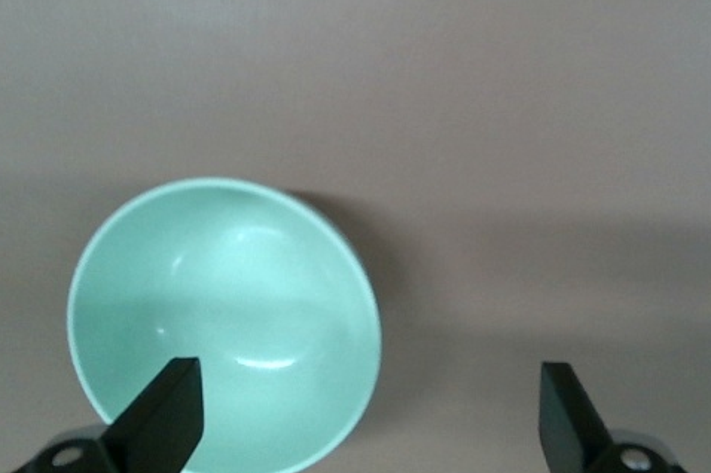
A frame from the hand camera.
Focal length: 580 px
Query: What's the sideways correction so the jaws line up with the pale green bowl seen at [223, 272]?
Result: 8.5 cm left, roughly.
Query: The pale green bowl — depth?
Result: Approximately 29.3 cm.
